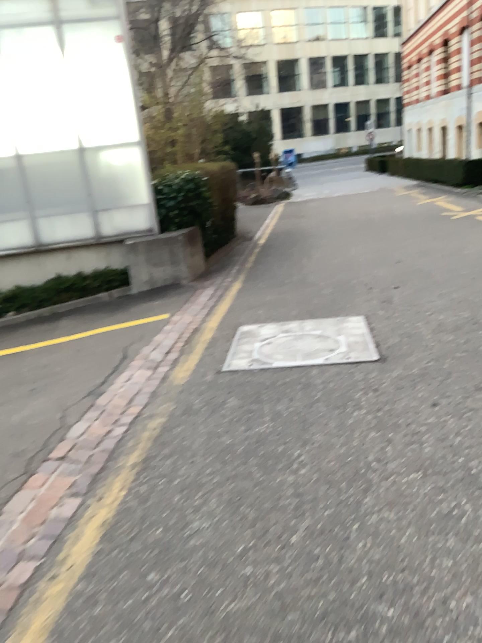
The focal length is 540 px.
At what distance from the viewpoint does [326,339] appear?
4168 mm

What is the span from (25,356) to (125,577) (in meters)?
3.29

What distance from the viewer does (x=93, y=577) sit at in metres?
1.99

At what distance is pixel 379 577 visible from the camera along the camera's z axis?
1.81m

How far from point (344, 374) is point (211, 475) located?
51.7 inches

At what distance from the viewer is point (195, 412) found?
3.26 m

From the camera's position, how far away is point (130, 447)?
2.93 m

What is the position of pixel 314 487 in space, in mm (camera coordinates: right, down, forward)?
(325, 759, 2363)

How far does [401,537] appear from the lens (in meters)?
1.99

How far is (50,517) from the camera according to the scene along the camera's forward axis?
237 centimetres

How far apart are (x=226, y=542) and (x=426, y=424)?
1.26 metres

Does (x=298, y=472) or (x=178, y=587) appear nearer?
(x=178, y=587)

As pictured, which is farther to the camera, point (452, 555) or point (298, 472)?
point (298, 472)

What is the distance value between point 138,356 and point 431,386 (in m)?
2.26

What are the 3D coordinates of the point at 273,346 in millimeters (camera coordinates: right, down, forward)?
(260, 248, 4141)

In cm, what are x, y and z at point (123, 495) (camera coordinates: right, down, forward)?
(-54, 84, 249)

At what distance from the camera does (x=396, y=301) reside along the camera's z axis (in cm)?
487

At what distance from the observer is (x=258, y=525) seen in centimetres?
217

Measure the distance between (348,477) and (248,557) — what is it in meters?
0.64

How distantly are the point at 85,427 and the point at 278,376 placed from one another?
4.18ft
